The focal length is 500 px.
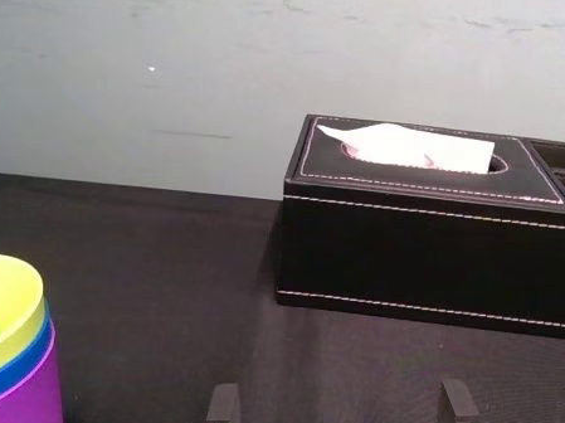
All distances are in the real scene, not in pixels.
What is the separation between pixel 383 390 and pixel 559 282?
0.133m

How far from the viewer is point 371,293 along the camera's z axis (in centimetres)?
32.8

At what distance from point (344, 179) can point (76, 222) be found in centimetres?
24.6

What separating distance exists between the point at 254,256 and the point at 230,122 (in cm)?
37.1

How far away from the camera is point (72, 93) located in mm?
734

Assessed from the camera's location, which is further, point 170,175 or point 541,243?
point 170,175

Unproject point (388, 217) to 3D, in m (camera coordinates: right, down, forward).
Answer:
(0.064, 0.004, 0.297)

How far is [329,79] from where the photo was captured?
674 millimetres

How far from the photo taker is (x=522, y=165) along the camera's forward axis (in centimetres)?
33.3

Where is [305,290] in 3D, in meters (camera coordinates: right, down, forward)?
(0.016, 0.054, 0.335)

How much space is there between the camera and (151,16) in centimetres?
66.9

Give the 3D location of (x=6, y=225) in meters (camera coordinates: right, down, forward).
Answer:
(-0.226, 0.012, 0.415)

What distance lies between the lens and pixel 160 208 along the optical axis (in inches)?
17.78

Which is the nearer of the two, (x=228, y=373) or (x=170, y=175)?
(x=228, y=373)

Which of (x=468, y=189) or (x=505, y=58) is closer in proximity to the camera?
(x=468, y=189)

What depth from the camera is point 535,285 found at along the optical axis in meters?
0.307

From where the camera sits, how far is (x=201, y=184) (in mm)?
778

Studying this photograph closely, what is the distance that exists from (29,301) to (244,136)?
0.554 m

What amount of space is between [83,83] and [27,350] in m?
0.624

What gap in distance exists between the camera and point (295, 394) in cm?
27.6

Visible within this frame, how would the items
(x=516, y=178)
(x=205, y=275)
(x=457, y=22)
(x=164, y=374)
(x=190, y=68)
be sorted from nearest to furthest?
1. (x=164, y=374)
2. (x=516, y=178)
3. (x=205, y=275)
4. (x=457, y=22)
5. (x=190, y=68)

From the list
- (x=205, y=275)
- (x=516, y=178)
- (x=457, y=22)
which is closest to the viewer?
(x=516, y=178)

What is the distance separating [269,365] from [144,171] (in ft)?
1.801
